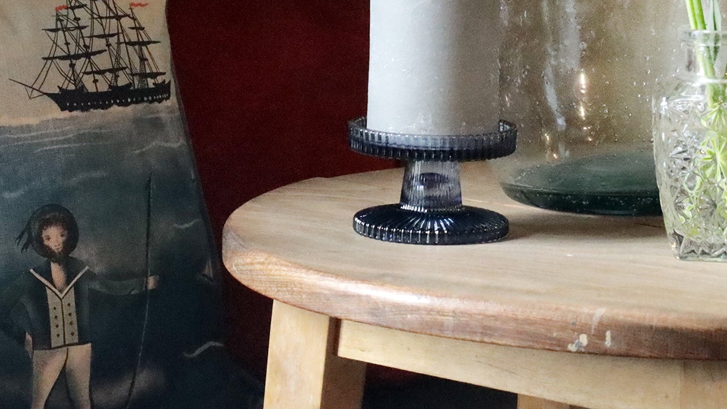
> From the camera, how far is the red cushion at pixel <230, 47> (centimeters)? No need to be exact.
167
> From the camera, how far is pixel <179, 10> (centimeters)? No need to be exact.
171
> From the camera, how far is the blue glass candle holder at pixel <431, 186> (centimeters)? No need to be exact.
133
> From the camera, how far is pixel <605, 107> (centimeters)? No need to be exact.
137
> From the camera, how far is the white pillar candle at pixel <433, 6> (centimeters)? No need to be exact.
129
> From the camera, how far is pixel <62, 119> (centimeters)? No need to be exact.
154
